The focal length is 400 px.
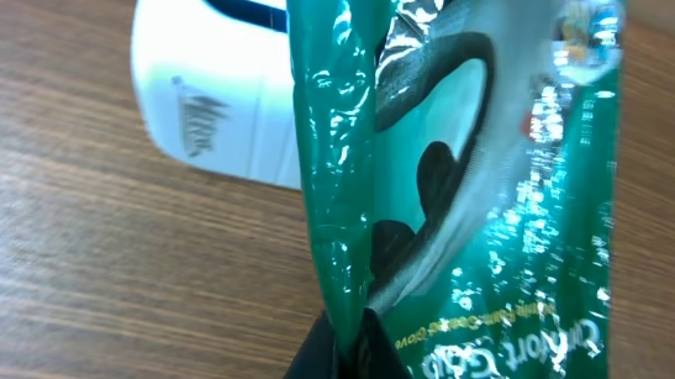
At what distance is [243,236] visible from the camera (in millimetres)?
154

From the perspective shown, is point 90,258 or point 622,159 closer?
point 90,258

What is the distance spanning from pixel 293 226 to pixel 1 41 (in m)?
0.130

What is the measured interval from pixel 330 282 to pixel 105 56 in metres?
0.141

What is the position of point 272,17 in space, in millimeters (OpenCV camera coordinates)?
(-18, -47, 109)

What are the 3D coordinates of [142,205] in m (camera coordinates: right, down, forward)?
(-0.071, 0.006, 0.148)

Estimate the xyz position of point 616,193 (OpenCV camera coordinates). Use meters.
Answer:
(0.145, 0.002, 0.202)

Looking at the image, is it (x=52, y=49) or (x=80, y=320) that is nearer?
(x=80, y=320)

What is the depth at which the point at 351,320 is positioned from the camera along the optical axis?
0.256ft

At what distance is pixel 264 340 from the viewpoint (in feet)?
0.477

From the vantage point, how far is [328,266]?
0.257ft

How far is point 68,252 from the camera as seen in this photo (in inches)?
5.45

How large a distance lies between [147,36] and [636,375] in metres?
0.233

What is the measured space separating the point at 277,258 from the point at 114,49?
0.106 m

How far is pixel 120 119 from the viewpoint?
0.155 m

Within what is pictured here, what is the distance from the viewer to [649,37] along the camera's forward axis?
0.792 feet

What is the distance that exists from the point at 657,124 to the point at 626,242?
0.081 metres

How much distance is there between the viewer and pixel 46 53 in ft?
0.507

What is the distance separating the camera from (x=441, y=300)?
0.419 ft

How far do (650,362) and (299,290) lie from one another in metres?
0.166

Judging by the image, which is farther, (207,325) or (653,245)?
(653,245)

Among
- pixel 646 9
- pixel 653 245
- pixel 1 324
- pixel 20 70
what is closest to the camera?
pixel 1 324

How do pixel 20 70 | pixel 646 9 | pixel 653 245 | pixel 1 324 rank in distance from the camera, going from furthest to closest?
pixel 646 9 → pixel 653 245 → pixel 20 70 → pixel 1 324
